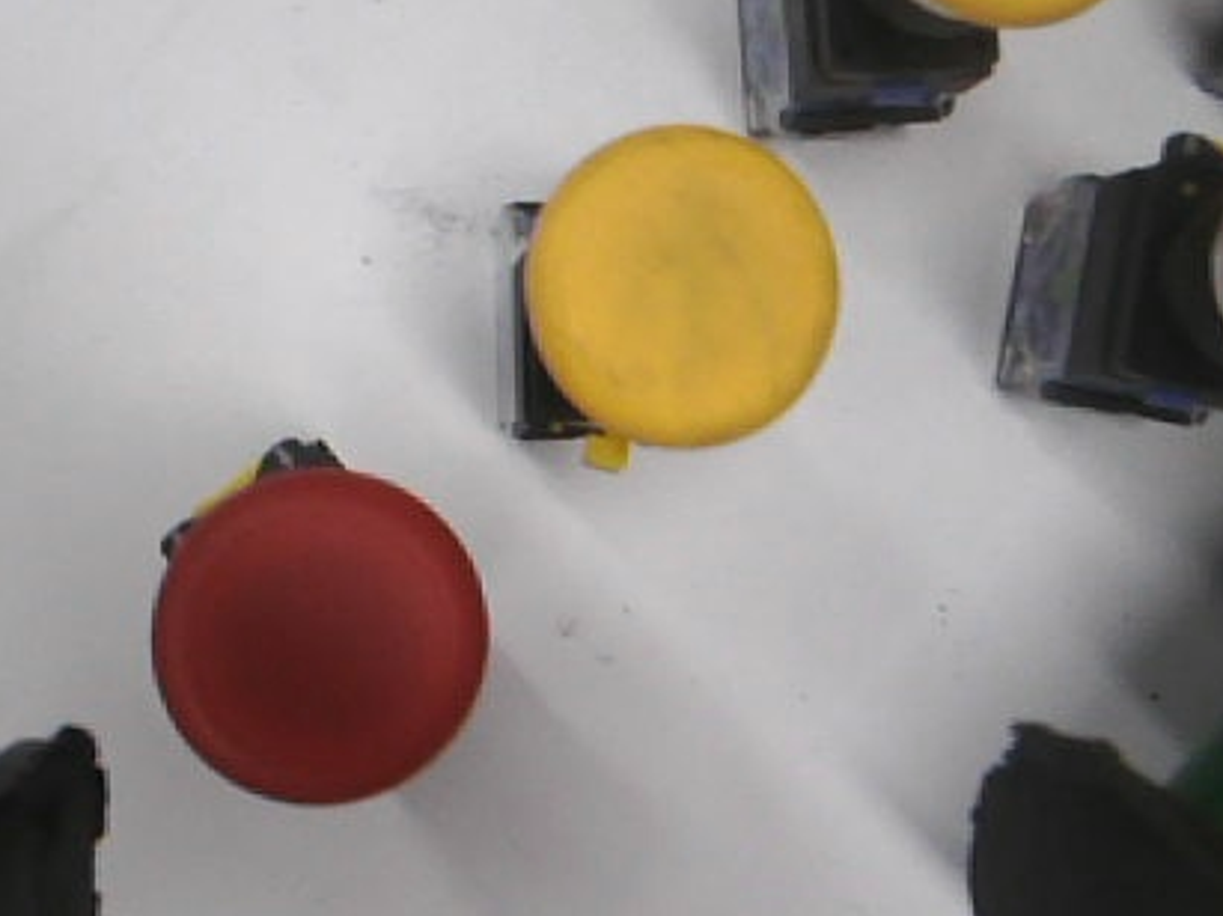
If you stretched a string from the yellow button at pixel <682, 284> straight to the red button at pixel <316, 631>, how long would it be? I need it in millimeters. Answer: 59
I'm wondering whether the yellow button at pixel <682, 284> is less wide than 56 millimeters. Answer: Yes.
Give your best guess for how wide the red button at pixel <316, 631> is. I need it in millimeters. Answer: 38
